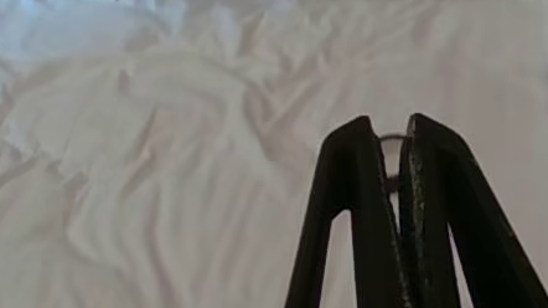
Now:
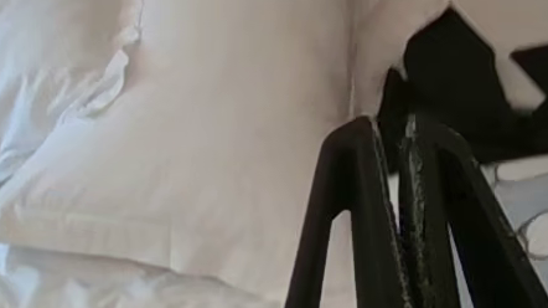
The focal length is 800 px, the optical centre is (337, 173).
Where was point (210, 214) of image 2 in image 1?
out of view
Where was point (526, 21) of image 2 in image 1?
out of view
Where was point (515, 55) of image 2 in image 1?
out of view
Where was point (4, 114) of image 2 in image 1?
out of view
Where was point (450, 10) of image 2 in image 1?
out of view
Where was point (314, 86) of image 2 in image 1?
out of view
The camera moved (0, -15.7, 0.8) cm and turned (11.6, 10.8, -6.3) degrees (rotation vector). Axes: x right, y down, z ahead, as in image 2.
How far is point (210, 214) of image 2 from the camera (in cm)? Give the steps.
In image 1: out of view, so can't triangulate
Depth ≈ 91.4 cm
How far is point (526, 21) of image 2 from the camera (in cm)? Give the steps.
In image 1: out of view, so can't triangulate
Depth ≈ 138.1 cm
